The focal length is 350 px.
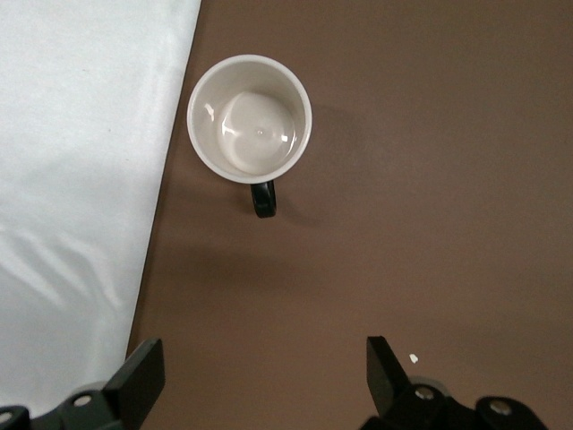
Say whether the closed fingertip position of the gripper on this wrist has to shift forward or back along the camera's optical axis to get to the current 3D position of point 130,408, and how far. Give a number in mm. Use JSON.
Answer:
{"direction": "back", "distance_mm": 46}

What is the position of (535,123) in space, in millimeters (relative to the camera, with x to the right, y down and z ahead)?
(244, -92, 338)

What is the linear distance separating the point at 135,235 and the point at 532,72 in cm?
42.8

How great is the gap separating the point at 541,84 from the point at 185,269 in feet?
1.313

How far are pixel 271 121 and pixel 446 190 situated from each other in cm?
18.8

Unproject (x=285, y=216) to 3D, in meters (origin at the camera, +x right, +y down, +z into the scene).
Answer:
(-0.004, 0.000, 0.356)

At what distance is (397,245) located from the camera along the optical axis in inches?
14.04

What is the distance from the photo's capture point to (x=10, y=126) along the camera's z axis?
0.348 meters

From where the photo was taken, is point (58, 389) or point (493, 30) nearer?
point (493, 30)

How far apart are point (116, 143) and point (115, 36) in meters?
0.104

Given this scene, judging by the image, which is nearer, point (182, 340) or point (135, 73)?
point (135, 73)

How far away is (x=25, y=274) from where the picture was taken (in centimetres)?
36.7

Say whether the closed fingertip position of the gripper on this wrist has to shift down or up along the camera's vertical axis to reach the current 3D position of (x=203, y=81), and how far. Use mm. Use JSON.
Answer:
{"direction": "up", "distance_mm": 164}

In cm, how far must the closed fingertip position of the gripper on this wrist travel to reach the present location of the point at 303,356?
23.0

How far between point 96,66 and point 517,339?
20.42 inches

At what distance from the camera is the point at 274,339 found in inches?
14.66

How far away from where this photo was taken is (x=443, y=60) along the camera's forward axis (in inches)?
13.12

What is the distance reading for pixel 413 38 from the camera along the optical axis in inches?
13.05

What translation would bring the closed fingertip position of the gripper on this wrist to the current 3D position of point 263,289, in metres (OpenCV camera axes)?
(-0.016, 0.018, 0.202)

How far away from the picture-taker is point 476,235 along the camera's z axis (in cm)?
35.3

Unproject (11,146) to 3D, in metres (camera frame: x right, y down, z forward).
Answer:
(-0.283, -0.071, 0.350)

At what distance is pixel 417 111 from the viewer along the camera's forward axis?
0.340 metres

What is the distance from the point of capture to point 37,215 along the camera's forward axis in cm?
35.9

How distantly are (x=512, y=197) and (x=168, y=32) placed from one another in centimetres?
38.0
